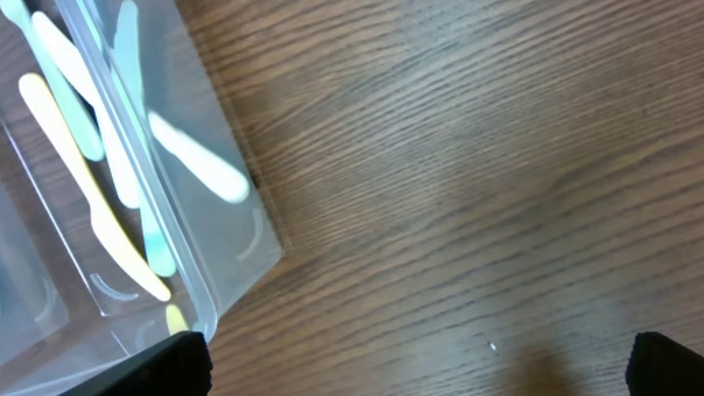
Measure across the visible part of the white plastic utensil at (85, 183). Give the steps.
True size ~ 16.6 cm
Edge pixels: (22, 78), (150, 292)
Size in pixels = sqrt((150 - 22)**2 + (292 - 78)**2) = 249 px
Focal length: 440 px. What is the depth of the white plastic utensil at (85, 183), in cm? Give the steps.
Distance from the camera = focal length * true size / size in pixels = 440 * 16.6 / 249 = 29.3 cm
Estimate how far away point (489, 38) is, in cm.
24.6
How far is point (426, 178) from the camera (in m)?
0.268
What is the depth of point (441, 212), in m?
0.270
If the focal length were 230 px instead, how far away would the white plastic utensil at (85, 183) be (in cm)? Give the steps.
Distance from the camera = focal length * true size / size in pixels = 230 * 16.6 / 249 = 15.3 cm
